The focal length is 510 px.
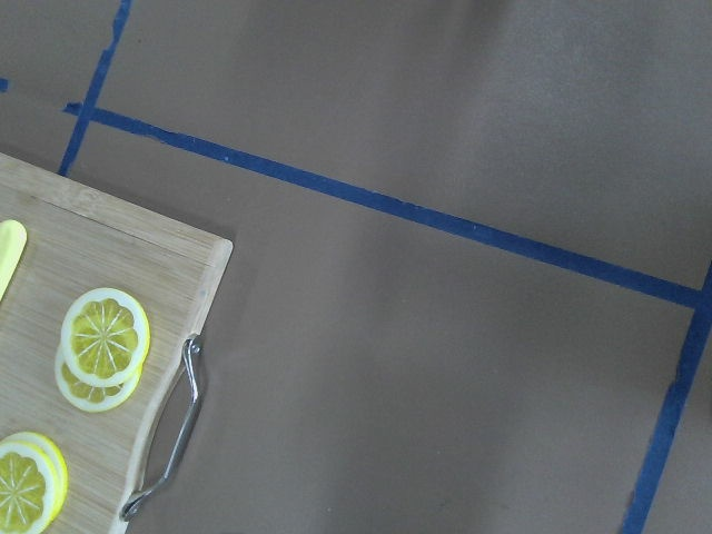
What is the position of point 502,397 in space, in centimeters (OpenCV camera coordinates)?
(8.0, 7.3, 28.3)

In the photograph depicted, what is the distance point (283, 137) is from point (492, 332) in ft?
0.568

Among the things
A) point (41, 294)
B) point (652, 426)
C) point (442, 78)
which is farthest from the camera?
point (41, 294)

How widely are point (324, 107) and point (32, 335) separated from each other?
0.767 feet

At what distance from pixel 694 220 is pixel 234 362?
271 millimetres

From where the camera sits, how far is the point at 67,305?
12.72 inches

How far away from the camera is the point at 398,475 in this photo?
0.291 meters

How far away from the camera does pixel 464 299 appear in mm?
292

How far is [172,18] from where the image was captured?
1.140 ft

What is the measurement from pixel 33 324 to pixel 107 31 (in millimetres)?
205

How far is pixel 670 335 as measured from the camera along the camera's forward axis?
26.9 cm

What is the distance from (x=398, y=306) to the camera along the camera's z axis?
29.9cm

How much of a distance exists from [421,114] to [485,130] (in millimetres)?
39

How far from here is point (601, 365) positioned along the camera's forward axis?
0.275 metres

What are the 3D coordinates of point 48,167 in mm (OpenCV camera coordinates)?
(-214, -68, 356)

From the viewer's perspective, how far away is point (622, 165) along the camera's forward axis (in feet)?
0.924

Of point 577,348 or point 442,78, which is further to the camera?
point 442,78

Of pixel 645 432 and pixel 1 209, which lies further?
pixel 1 209

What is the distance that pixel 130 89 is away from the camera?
349 mm

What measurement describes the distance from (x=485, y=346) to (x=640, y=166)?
129mm

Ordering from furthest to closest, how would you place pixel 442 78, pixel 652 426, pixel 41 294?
pixel 41 294, pixel 442 78, pixel 652 426

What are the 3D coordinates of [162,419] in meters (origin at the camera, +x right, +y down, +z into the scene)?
(-0.120, 0.096, 0.318)

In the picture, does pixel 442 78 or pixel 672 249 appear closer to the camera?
pixel 672 249
